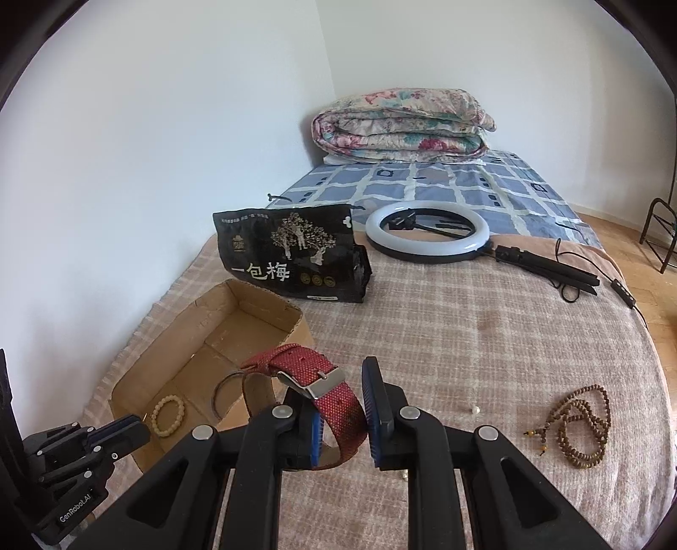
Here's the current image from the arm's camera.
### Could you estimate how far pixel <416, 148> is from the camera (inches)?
35.4 in

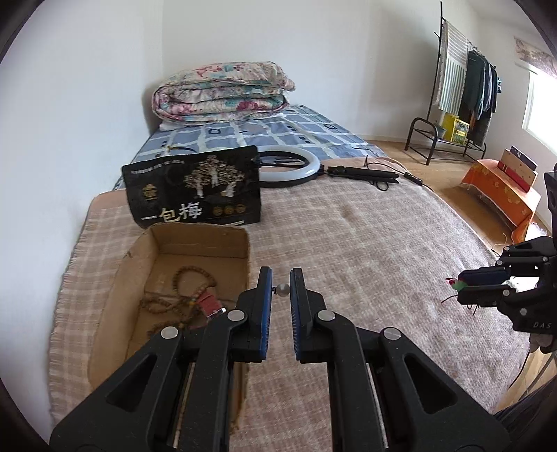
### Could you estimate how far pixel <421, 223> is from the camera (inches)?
16.5 in

